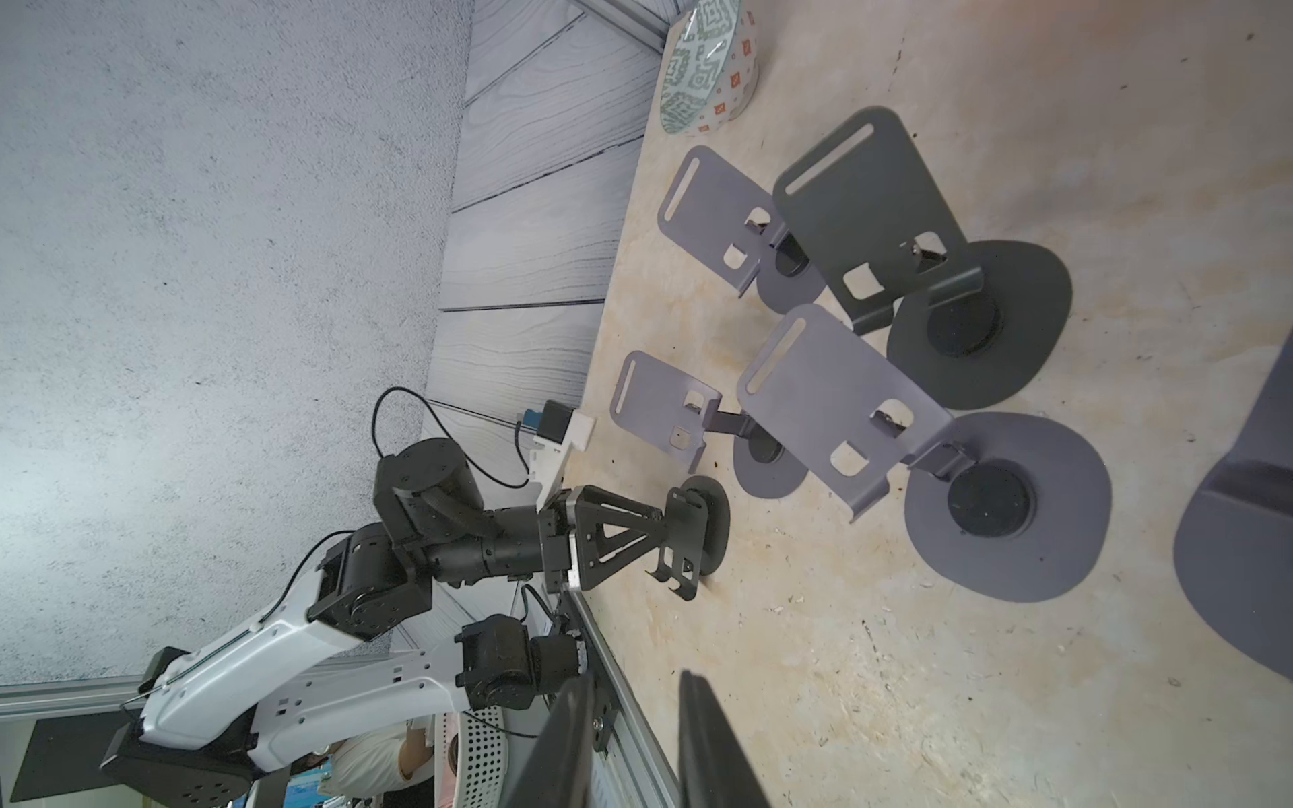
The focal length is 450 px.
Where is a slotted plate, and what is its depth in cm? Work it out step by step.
Location: (815, 394)
Edges: (790, 452), (882, 356)
Size in the image = sqrt((882 - 790)^2 + (452 - 356)^2) = 133 px
Physical size: about 5.7 cm
Distance from the camera = focal length * physical size / size in the image = 450 * 5.7 / 133 = 19.3 cm
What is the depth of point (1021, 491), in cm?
20.9
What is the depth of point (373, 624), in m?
0.365
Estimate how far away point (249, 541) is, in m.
0.636
